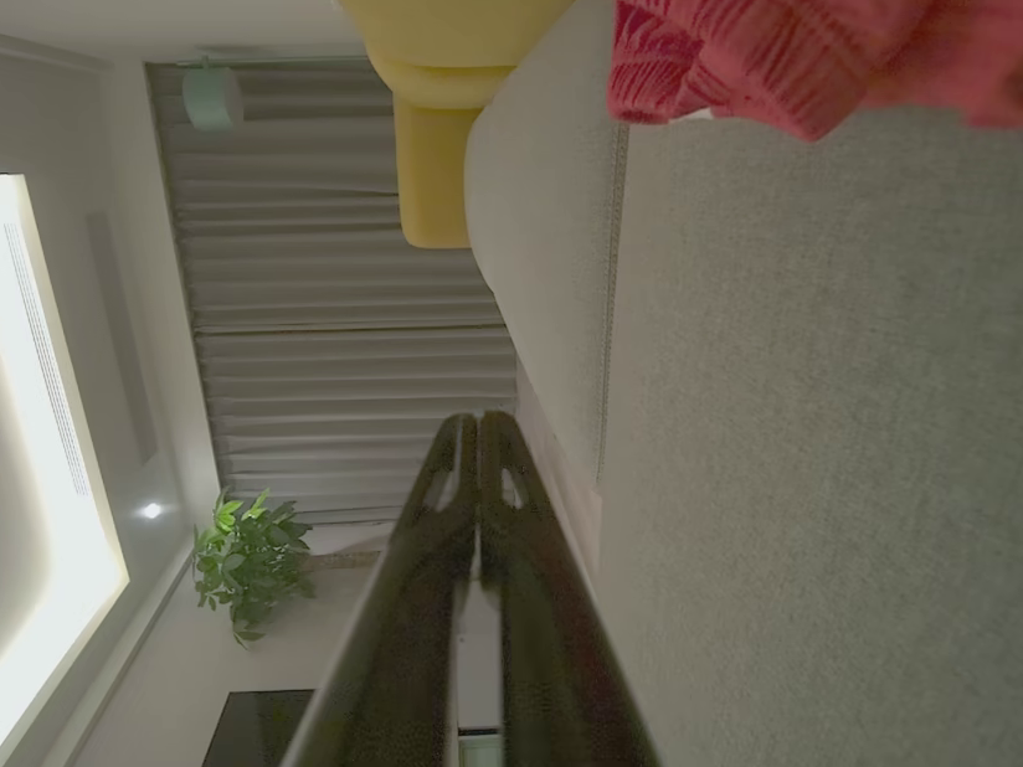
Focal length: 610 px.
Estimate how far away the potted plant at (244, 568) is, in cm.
343.8
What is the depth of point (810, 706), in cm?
18.8
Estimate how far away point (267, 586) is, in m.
3.53
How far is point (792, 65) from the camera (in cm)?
11.4
